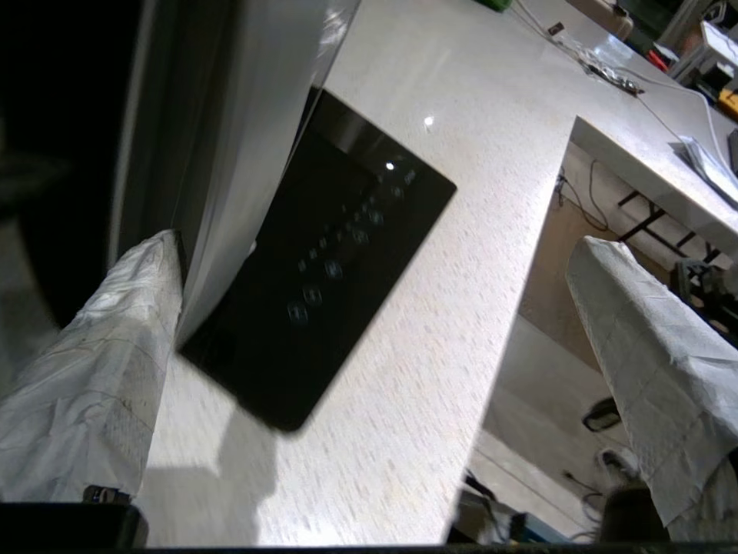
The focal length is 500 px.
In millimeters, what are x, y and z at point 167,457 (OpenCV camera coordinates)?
(-96, 86, 232)

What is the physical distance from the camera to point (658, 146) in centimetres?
82.8

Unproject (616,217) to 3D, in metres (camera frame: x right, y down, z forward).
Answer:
(1.093, -0.265, 2.304)

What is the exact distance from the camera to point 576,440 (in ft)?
5.04

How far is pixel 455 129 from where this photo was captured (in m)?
0.55

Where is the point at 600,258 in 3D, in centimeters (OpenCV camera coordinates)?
(4.9, -0.4, 11.0)

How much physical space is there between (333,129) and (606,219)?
2.15 meters

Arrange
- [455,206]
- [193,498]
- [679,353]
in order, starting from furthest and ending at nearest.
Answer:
1. [455,206]
2. [193,498]
3. [679,353]

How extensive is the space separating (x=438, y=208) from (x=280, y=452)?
26.0 cm

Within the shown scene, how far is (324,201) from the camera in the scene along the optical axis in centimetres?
37.6

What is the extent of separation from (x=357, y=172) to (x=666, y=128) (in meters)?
0.73

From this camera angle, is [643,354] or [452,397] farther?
[452,397]

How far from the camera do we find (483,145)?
56.2 cm

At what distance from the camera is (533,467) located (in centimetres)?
139.7

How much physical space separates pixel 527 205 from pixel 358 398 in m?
0.32

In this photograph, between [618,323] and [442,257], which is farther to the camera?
[442,257]

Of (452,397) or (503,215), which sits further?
(503,215)

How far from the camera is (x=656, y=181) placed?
2.532 feet

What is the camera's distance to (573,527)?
1.34 metres

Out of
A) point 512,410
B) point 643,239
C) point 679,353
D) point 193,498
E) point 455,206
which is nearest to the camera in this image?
point 679,353

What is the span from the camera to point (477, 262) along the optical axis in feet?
1.40

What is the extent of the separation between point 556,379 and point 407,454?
58.44 inches
